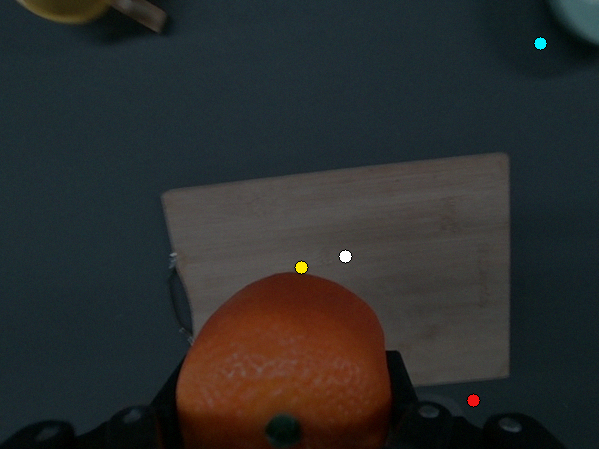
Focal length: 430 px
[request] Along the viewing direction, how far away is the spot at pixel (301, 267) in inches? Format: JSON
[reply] {"result_in": 16.9}
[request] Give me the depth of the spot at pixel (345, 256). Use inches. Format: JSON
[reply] {"result_in": 16.7}
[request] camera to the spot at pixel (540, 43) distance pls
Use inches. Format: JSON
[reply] {"result_in": 14.7}
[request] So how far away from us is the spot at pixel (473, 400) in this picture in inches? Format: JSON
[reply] {"result_in": 18.6}
